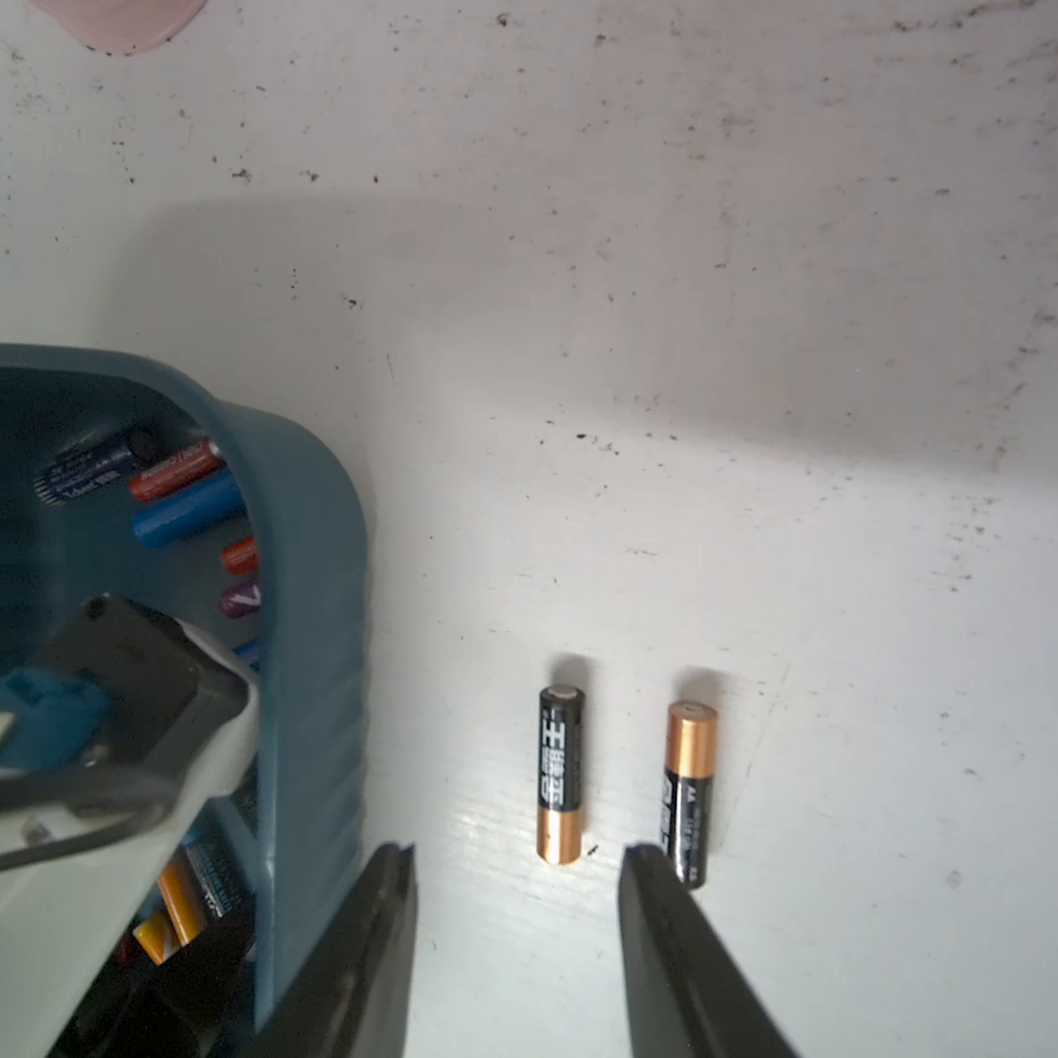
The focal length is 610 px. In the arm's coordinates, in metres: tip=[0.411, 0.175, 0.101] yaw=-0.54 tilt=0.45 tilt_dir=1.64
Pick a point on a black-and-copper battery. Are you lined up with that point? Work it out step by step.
Black-and-copper battery: pixel (558, 700)
Where the gripper would land: (585, 689)
Offset right in the picture ≈ -0.007 m
Offset up in the picture ≈ -0.002 m
Picture right, in the arm's axes = (cos(yaw), sin(yaw)) = (cos(-0.54), sin(-0.54)) = (0.858, -0.514)
Picture up, in the arm's axes = (-sin(yaw), cos(yaw)) = (0.514, 0.858)
Move = offset right · picture right + offset up · picture up = -0.007 · (0.858, -0.514) + (-0.002) · (0.514, 0.858) = (-0.007, 0.002) m
Target = tip + move = (0.411, 0.175) + (-0.007, 0.002) = (0.404, 0.177) m
Length of the move = √((-0.007)² + 0.002²) = 0.007 m
Lined up (within 0.02 m)? 0.007 < 0.02, so yes
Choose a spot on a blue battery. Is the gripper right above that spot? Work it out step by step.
Blue battery: pixel (205, 502)
Where the gripper would land: (585, 689)
Offset right in the picture ≈ -0.127 m
Offset up in the picture ≈ 0.050 m
Picture right, in the arm's axes = (cos(yaw), sin(yaw)) = (cos(-0.54), sin(-0.54)) = (0.858, -0.514)
Picture up, in the arm's axes = (-sin(yaw), cos(yaw)) = (0.514, 0.858)
Move = offset right · picture right + offset up · picture up = -0.127 · (0.858, -0.514) + 0.050 · (0.514, 0.858) = (-0.083, 0.108) m
Target = tip + move = (0.411, 0.175) + (-0.083, 0.108) = (0.328, 0.283) m
Length of the move = √((-0.083)² + 0.108²) = 0.136 m
Lined up (within 0.02 m)? 0.136 ≥ 0.02, so no
